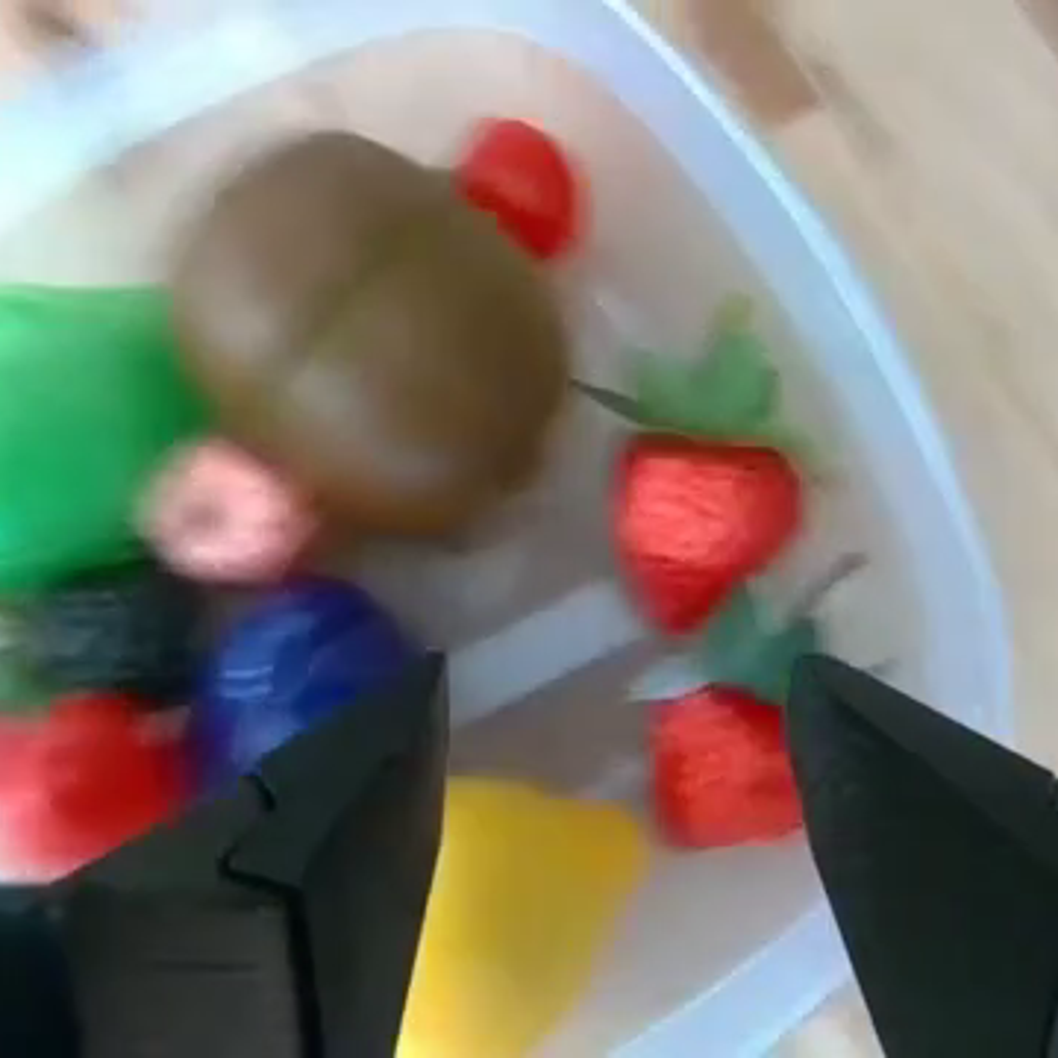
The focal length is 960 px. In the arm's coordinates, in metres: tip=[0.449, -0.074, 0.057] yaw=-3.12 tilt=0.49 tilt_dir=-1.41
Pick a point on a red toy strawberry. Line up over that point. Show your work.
Red toy strawberry: at (63, 777)
Spot straight below the gripper: (635, 691)
Gap right in the picture ≈ -0.076 m
Gap up in the picture ≈ -0.010 m
Picture right, in the arm's axes = (cos(yaw), sin(yaw)) = (cos(-3.12), sin(-3.12)) = (-1.000, -0.022)
Picture up, in the arm's axes = (-sin(yaw), cos(yaw)) = (0.022, -1.000)
Move = gap right * picture right + gap up * picture up = -0.076 * (-1.000, -0.022) + (-0.010) * (0.022, -1.000) = (0.076, 0.012) m
Goal = tip + move = (0.449, -0.074) + (0.076, 0.012) = (0.525, -0.062) m
Length of the move = sqrt(0.076^2 + 0.012^2) = 0.077 m
Lined up before the move (within 0.02 m)? 0.077 >= 0.02, so no
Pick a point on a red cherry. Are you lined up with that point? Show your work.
Red cherry: at (515, 174)
Spot straight below the gripper: (635, 691)
Gap right in the picture ≈ -0.018 m
Gap up in the picture ≈ 0.083 m
Picture right, in the arm's axes = (cos(yaw), sin(yaw)) = (cos(-3.12), sin(-3.12)) = (-1.000, -0.022)
Picture up, in the arm's axes = (-sin(yaw), cos(yaw)) = (0.022, -1.000)
Move = gap right * picture right + gap up * picture up = -0.018 * (-1.000, -0.022) + 0.083 * (0.022, -1.000) = (0.020, -0.083) m
Goal = tip + move = (0.449, -0.074) + (0.020, -0.083) = (0.469, -0.157) m
Length of the move = sqrt(0.020^2 + (-0.083)^2) = 0.085 m
Lined up (within 0.02 m)? 0.085 >= 0.02, so no
